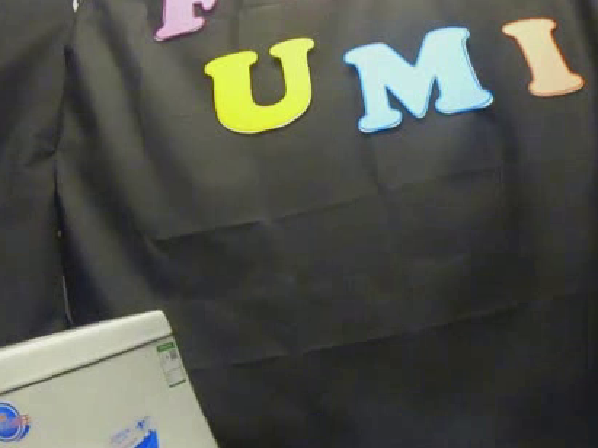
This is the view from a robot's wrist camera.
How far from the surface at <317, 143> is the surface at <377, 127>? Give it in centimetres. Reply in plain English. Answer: The Euclidean distance from the surface at <377, 127> to the surface at <317, 143> measures 16.5 centimetres.
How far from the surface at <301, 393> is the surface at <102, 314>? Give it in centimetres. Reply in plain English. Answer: The Euclidean distance from the surface at <102, 314> to the surface at <301, 393> measures 59.3 centimetres.
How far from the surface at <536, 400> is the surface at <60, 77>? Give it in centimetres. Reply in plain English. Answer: The Euclidean distance from the surface at <60, 77> to the surface at <536, 400> measures 192.2 centimetres.
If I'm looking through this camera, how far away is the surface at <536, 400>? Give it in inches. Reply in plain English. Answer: The surface at <536, 400> lies at roughly 37.8 inches from the camera.
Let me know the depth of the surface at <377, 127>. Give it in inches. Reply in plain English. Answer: Measured from the camera, the surface at <377, 127> is 48.9 inches away.
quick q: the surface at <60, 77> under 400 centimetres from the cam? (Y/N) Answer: Y
